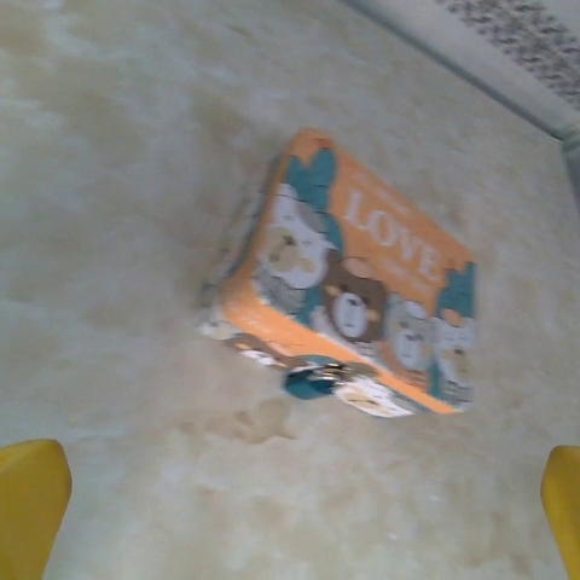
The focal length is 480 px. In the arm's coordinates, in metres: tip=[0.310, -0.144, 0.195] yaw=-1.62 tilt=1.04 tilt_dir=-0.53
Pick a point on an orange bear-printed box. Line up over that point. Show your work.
Orange bear-printed box: at (335, 272)
Where the gripper would land: (68, 485)
Offset right in the image ≈ 0.102 m
Offset up in the image ≈ 0.114 m
Image right, in the arm's axes = (cos(yaw), sin(yaw)) = (cos(-1.62), sin(-1.62)) = (-0.049, -0.999)
Image up, in the arm's axes = (-sin(yaw), cos(yaw)) = (0.999, -0.049)
Move = offset right × image right + offset up × image up = 0.102 × (-0.049, -0.999) + 0.114 × (0.999, -0.049) = (0.109, -0.107) m
Target = tip + move = (0.310, -0.144) + (0.109, -0.107) = (0.419, -0.251) m
Length of the move = √(0.109² + (-0.107)²) = 0.153 m
Lined up before the move (within 0.02 m)? 0.153 ≥ 0.02, so no
